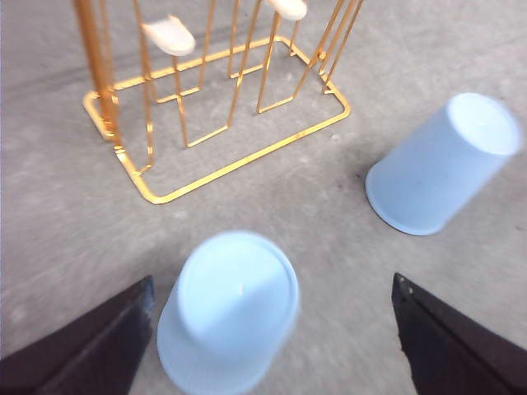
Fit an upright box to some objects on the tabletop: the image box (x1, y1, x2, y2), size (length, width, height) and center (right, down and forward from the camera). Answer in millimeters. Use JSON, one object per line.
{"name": "light blue cup", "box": [366, 93, 523, 235], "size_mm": [66, 66, 109], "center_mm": [142, -19, 305]}

